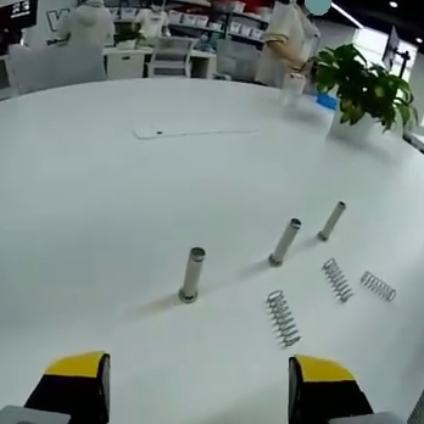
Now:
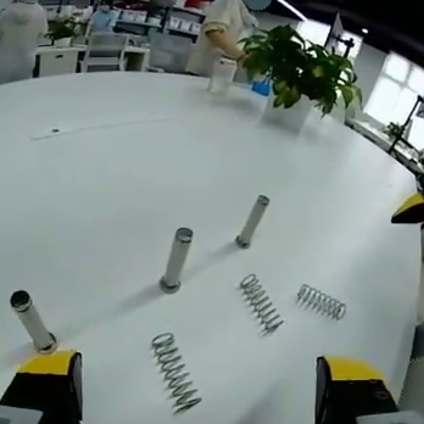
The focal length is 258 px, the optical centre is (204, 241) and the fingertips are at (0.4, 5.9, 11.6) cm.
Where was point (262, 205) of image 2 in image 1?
[340, 209]
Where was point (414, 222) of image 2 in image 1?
out of view
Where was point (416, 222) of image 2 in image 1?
out of view
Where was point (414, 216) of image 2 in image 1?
out of view
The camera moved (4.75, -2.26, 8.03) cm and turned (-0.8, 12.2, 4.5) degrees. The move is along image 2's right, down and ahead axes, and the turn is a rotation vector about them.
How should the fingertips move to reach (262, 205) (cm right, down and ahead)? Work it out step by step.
Match in image 1: (340, 209)
Lens distortion: too large to triangulate
Estimated depth ~ 22.9 cm
Right of the camera ~ 5.3 cm
Down from the camera ~ -3.3 cm
Offset = (right, down, depth) - fingertips = (5.3, -3.3, 22.9) - (0.4, 5.9, 11.6) = (4.9, -9.2, 11.3) cm
Between the fingers? no
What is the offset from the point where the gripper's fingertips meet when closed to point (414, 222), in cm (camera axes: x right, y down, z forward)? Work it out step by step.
Match in image 1: out of view, so can't triangulate
Estimated depth ~ 21.2 cm
Right of the camera ~ 23.0 cm
Down from the camera ~ -2.1 cm
Offset = (right, down, depth) - fingertips = (23.0, -2.1, 21.2) - (0.4, 5.9, 11.6) = (22.6, -8.0, 9.6) cm
Between the fingers? no
